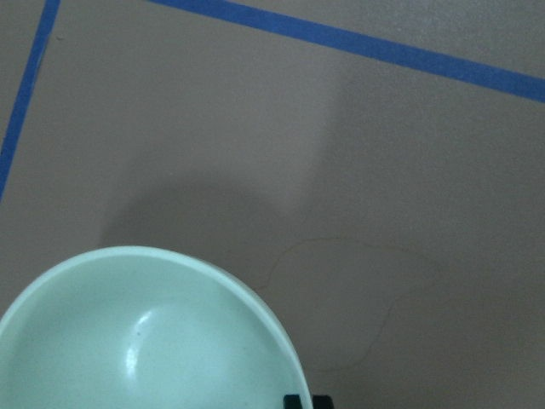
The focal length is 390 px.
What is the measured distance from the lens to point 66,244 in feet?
0.751

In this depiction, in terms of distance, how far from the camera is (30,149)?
0.764ft

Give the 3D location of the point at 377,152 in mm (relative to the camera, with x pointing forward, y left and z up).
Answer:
(195, -52, 25)

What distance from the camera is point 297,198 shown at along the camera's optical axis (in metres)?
0.202

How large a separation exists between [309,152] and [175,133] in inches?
2.91

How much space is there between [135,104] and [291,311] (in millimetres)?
142

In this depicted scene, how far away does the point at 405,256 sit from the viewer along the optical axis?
19.3 cm

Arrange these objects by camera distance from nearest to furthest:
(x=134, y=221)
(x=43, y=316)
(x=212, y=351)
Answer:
(x=43, y=316) → (x=212, y=351) → (x=134, y=221)

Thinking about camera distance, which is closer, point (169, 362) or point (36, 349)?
point (36, 349)

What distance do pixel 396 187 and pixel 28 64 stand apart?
0.223 m

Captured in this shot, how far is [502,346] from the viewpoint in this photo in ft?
0.604

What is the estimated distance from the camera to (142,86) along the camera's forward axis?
21.8 cm

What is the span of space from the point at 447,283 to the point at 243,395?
11.2 centimetres

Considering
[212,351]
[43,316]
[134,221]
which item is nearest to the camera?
[43,316]

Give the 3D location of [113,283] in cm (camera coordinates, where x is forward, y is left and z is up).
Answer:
(17.8, 7.2, -3.6)

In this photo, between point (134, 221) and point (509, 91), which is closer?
point (509, 91)

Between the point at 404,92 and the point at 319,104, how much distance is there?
0.042 metres

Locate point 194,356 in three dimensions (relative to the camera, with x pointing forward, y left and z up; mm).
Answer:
(196, 39, -77)

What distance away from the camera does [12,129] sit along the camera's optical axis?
0.235 metres

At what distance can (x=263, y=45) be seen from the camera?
20.5 centimetres

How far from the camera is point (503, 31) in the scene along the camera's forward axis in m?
0.185

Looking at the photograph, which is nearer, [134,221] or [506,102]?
[506,102]

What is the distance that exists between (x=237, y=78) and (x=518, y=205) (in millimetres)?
152
